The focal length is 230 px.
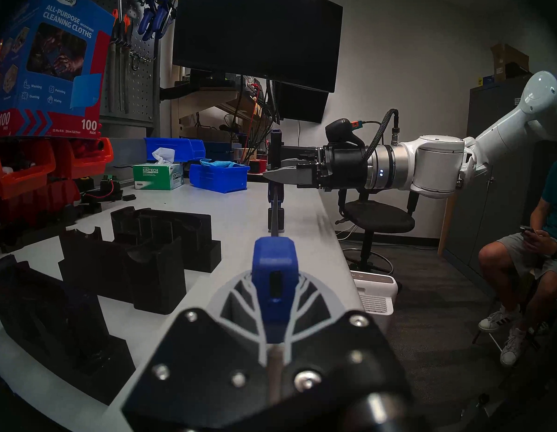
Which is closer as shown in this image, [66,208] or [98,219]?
[66,208]

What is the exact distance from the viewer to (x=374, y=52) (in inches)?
86.53

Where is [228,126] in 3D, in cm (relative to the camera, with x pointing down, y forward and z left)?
(-80.2, 197.5, 45.0)

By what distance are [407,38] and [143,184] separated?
9.887 ft

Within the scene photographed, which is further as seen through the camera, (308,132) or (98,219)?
(308,132)

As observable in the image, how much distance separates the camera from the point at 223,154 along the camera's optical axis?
1091 mm

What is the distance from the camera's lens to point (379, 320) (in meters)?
0.964

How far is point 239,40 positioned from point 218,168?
425 mm

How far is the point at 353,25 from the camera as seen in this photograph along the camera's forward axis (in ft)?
7.002

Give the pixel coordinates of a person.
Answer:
(543, 248)

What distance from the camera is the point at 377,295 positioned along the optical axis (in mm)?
1087

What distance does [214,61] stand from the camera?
646 millimetres

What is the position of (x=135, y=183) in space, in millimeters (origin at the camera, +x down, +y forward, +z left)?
(-100, 662, 446)

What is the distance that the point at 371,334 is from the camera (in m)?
0.069

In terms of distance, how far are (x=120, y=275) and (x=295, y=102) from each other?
2.475 meters

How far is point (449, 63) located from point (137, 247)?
3.357 meters

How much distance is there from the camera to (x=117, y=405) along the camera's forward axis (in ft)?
0.327

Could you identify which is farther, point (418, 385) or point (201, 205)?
point (418, 385)
